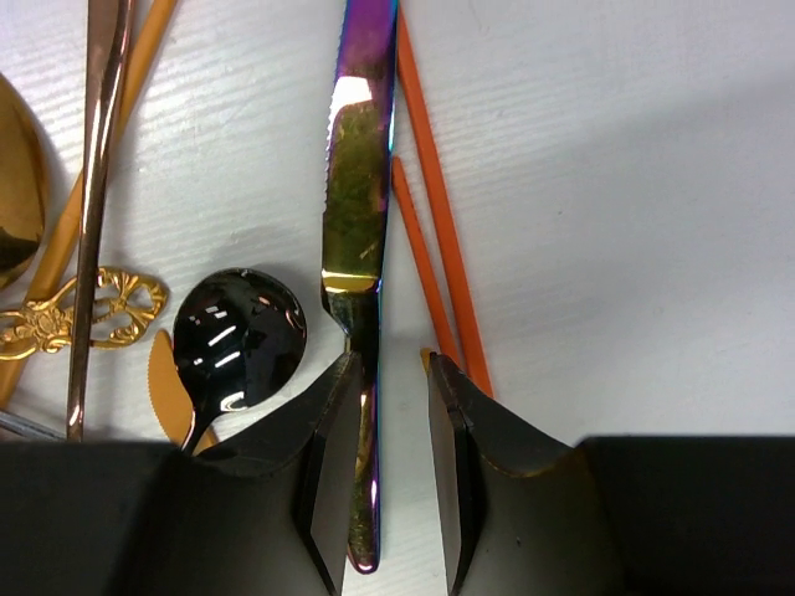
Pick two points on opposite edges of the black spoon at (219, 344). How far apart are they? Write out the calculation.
Real size ≈ 3.9 cm
Edges: (186, 298), (260, 402)
Size in pixels = sqrt((260 - 186)^2 + (402 - 298)^2) = 128 px
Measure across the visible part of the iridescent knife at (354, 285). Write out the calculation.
Real size ≈ 1.8 cm
Edges: (322, 285), (381, 286)
Size in pixels = sqrt((381 - 322)^2 + (286 - 285)^2) = 59 px
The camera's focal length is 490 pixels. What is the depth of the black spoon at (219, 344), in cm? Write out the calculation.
Distance = focal length * real size / size in pixels = 490 * 3.9 / 128 = 14.9 cm
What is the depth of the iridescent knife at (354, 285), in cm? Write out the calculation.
Distance = focal length * real size / size in pixels = 490 * 1.8 / 59 = 14.9 cm
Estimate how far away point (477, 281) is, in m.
0.159
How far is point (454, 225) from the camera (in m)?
0.151
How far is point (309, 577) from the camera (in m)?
0.075
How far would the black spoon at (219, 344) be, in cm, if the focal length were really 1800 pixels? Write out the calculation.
Distance = focal length * real size / size in pixels = 1800 * 3.9 / 128 = 54.8 cm
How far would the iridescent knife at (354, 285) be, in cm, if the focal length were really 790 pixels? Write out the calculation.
Distance = focal length * real size / size in pixels = 790 * 1.8 / 59 = 24.1 cm
